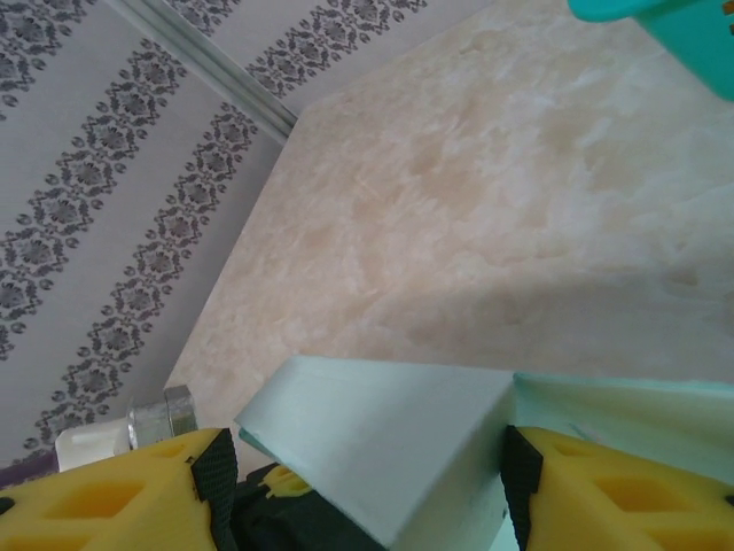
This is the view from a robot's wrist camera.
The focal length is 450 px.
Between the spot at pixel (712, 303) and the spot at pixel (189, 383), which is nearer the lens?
the spot at pixel (712, 303)
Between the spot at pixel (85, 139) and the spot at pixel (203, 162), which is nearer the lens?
the spot at pixel (85, 139)
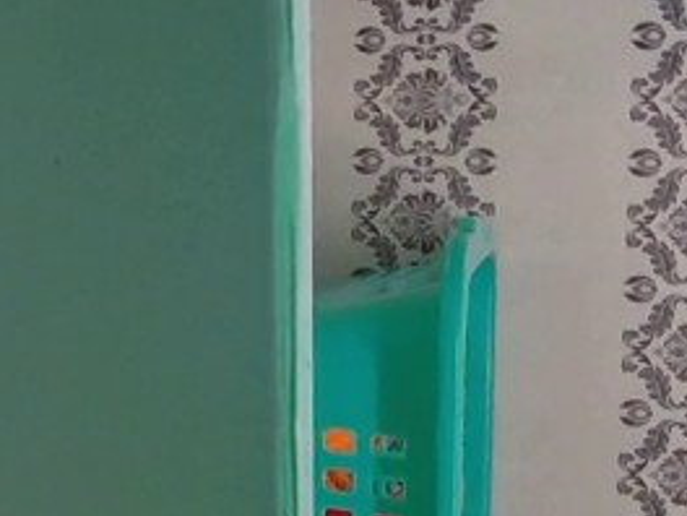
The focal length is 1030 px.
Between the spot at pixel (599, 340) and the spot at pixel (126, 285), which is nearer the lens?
the spot at pixel (126, 285)
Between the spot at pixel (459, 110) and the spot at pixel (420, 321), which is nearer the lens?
the spot at pixel (420, 321)
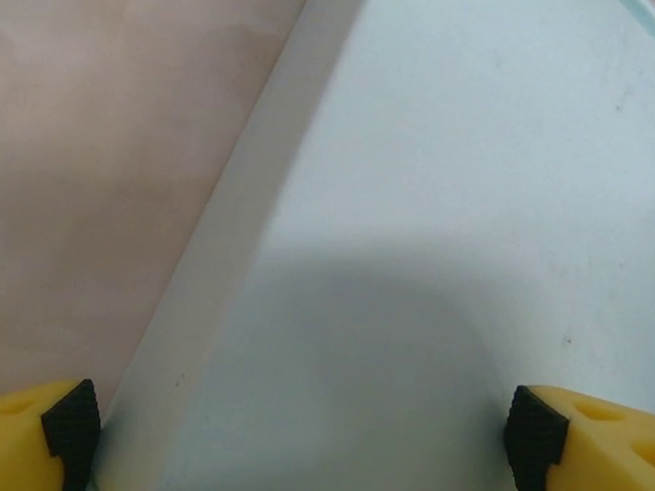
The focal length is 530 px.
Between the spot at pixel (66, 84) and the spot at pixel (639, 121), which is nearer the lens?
the spot at pixel (66, 84)
